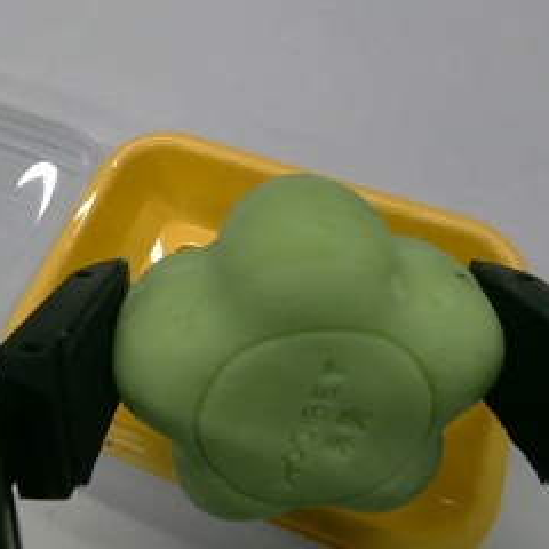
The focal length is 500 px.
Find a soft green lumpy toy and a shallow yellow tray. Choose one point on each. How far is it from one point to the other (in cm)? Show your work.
Soft green lumpy toy: pixel (309, 337), depth ≈ 6.7 cm
Shallow yellow tray: pixel (174, 177), depth ≈ 16.2 cm
Offset in the image plane ≈ 5.2 cm
Depth offset = 16.2 − 6.7 = 9.5 cm
Distance = √(offset in the image plane² + depth offset²) = √(5.2² + 9.5²) = 10.8 cm
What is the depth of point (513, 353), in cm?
8.3
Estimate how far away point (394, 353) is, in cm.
6.9
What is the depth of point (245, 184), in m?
0.155
